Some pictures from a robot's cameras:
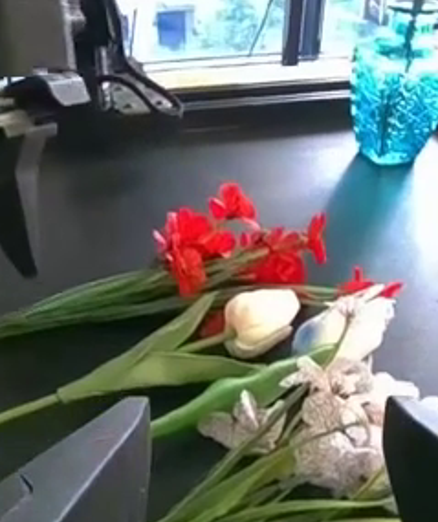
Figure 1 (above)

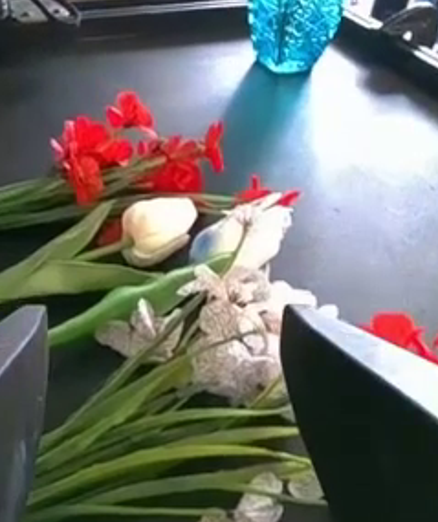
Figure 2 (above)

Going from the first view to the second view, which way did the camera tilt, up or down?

down

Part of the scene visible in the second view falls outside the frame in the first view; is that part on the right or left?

right

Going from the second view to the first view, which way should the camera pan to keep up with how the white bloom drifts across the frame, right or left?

right

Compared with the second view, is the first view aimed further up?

yes

